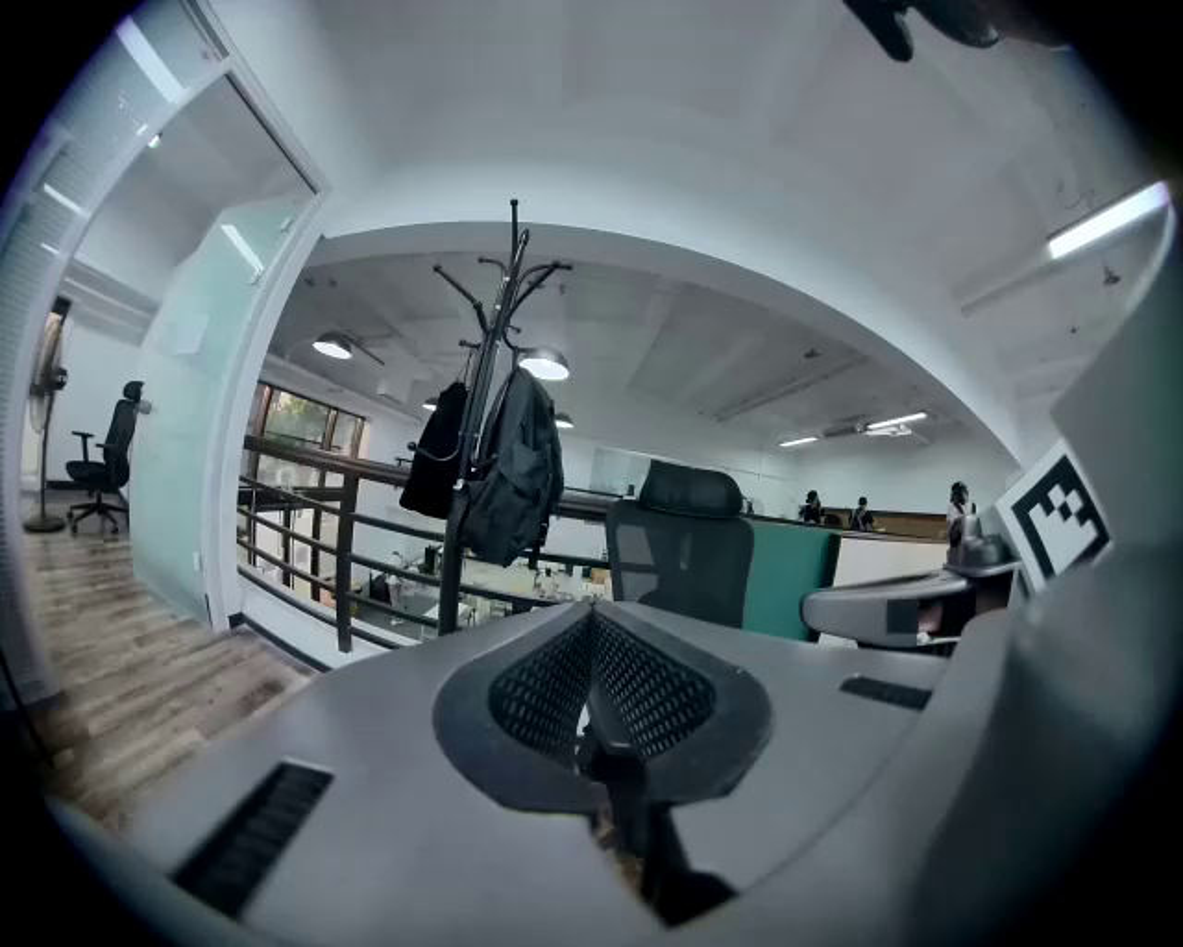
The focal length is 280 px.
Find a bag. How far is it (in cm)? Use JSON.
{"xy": [514, 498], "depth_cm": 51.8}
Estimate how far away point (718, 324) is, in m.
3.333
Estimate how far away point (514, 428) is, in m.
0.558
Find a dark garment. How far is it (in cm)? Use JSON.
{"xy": [429, 485], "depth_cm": 59.5}
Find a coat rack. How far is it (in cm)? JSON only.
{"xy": [494, 326], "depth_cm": 63.5}
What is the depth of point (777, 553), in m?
0.930
